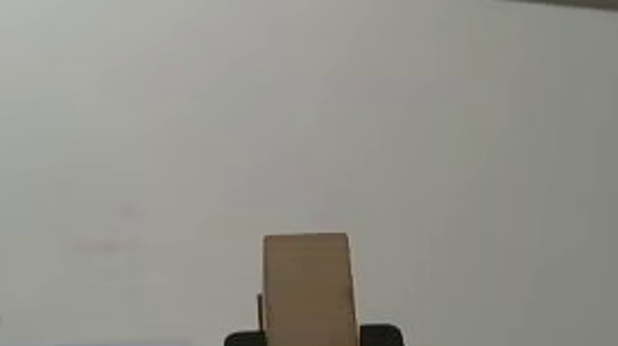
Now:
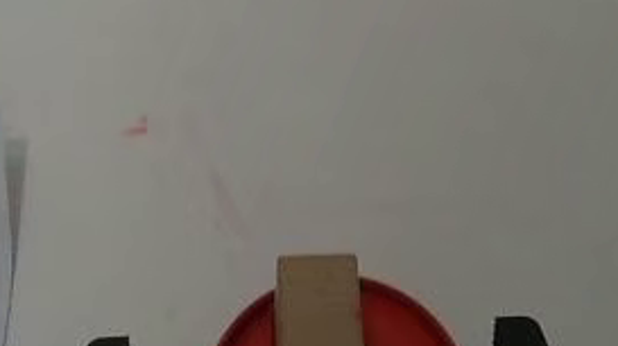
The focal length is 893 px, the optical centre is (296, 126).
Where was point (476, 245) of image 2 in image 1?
out of view
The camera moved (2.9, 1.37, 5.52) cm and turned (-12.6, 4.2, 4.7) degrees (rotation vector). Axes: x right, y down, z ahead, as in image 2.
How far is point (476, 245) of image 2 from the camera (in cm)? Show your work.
Same point in image 1: out of view, so can't triangulate
Depth by eye ≈ 25.5 cm
